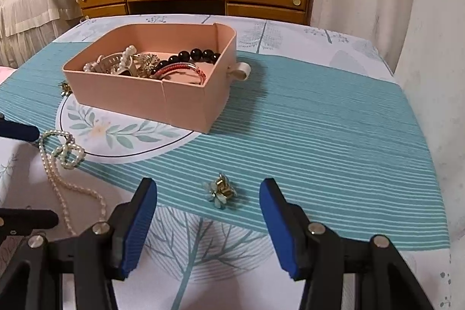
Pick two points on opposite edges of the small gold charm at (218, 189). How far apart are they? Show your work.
Physical span: about 1.7 cm
Edge pixels: (213, 181), (227, 203)
Span in pixels = sqrt((227 - 213)^2 + (203 - 181)^2) = 26 px
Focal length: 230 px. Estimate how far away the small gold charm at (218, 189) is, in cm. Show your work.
Depth = focal length * physical span / span in pixels = 230 * 1.7 / 26 = 15.0 cm
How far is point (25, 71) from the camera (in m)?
0.338
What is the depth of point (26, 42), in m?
1.190
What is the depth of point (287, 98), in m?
0.229
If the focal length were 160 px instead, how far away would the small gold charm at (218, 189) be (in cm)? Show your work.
Depth = focal length * physical span / span in pixels = 160 * 1.7 / 26 = 10.5 cm
